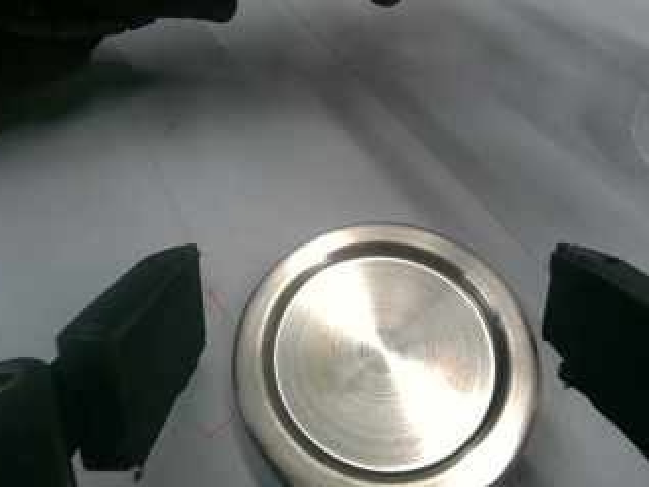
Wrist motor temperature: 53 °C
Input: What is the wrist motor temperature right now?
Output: 53 °C
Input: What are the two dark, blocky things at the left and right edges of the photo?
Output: They look like the fingers of the gripper.
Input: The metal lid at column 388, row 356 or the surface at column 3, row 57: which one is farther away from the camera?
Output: The surface at column 3, row 57, by depth.
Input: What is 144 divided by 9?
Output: 16
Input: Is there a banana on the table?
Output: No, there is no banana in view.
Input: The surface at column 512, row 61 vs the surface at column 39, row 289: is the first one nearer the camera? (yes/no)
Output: No
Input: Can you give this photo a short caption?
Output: Shiny round metal object between gripper fingers
